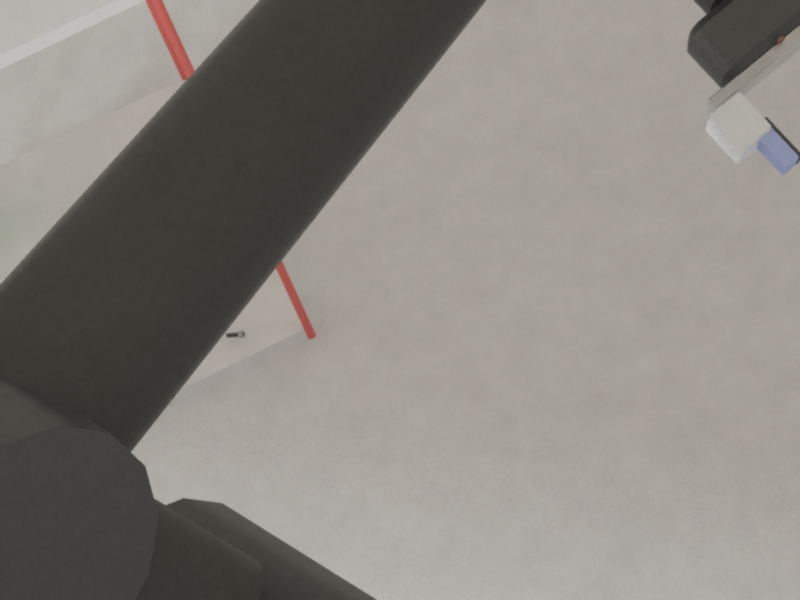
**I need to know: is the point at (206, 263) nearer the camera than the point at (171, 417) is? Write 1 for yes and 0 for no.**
1

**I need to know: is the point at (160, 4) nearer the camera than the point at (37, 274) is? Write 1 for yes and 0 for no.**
0

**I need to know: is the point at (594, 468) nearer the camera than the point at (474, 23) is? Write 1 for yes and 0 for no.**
1

